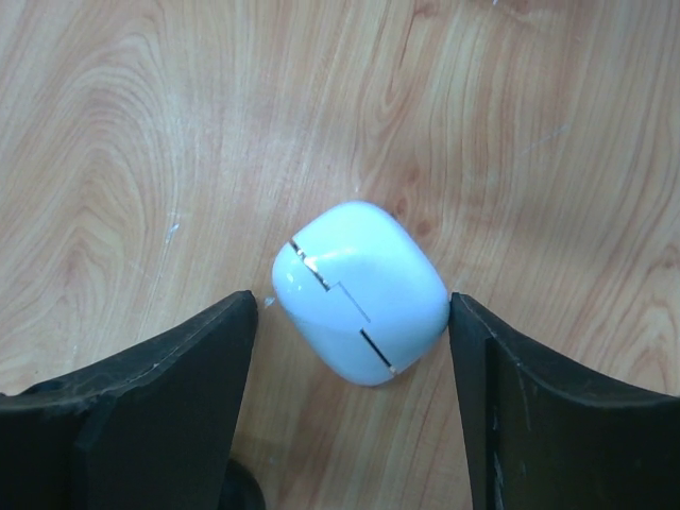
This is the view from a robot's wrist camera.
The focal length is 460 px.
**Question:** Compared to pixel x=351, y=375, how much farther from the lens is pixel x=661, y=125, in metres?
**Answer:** About 0.025 m.

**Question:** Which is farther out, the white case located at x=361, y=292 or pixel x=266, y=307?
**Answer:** Pixel x=266, y=307.

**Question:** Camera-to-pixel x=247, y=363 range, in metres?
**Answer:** About 0.140 m.

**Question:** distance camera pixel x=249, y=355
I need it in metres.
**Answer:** About 0.141 m.

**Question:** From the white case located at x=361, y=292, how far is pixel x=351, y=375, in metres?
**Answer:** About 0.026 m.

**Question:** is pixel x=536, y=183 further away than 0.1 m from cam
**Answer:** Yes.

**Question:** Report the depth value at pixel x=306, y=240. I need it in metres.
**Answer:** About 0.135 m.

